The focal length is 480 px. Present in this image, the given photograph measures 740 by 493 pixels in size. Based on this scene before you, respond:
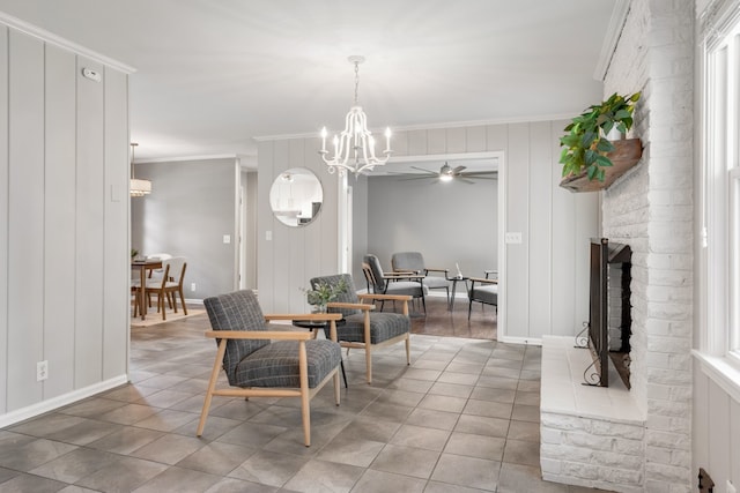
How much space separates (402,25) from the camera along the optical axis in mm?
2918

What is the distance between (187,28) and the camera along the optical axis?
299cm

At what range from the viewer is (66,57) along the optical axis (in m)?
3.20

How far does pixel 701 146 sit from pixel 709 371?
2.83 ft

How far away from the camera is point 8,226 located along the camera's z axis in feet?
9.29

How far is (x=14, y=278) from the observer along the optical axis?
286cm

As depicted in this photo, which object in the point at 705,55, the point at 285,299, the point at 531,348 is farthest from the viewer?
the point at 285,299

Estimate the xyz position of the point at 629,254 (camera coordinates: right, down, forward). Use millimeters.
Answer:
(1322, 41, 2449)

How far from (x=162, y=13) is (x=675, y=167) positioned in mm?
2808

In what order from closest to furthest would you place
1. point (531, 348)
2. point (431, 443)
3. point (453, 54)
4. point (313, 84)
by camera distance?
1. point (431, 443)
2. point (453, 54)
3. point (313, 84)
4. point (531, 348)

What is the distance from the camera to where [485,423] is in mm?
2869

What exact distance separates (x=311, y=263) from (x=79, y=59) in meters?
3.26

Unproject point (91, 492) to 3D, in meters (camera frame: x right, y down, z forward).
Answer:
(-1.19, 1.06, 2.07)

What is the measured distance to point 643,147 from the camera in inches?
85.7

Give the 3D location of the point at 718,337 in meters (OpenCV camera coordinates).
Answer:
(1.31, 0.34, 1.81)

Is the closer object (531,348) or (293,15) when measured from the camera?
(293,15)

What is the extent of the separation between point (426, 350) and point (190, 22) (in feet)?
11.2

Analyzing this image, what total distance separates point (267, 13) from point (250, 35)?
1.12 ft

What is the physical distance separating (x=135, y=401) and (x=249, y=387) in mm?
1093

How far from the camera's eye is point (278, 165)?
604 centimetres

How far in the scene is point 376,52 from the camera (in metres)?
3.32

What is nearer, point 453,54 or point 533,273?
point 453,54
